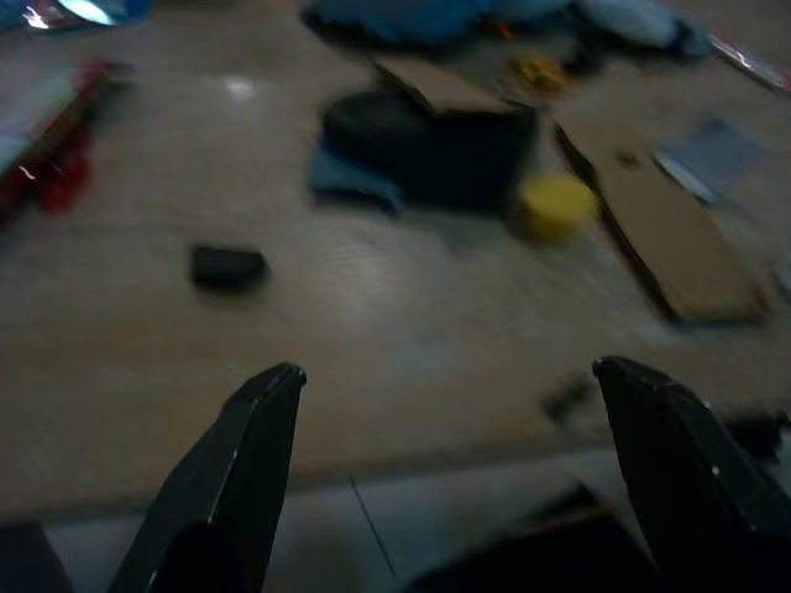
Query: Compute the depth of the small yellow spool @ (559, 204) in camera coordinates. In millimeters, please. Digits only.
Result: 236
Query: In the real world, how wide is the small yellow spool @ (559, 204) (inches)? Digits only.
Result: 1.3
